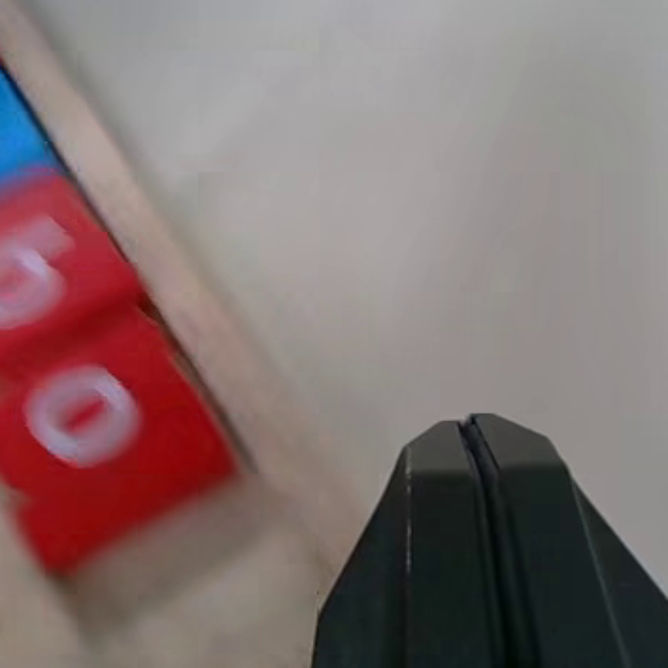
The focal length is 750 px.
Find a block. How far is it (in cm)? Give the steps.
Position in the image: (102, 440)
Endpoints: (15, 491), (193, 387)
Size in the image = √((193 - 15)² + (491 - 387)²) = 206 px
Real size ≈ 3.1 cm
Distance from the camera = focal length × real size / size in the image = 750 × 3.1 / 206 = 11.3 cm
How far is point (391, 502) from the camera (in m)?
0.07
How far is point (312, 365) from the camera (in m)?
0.14
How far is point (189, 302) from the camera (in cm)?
13.6
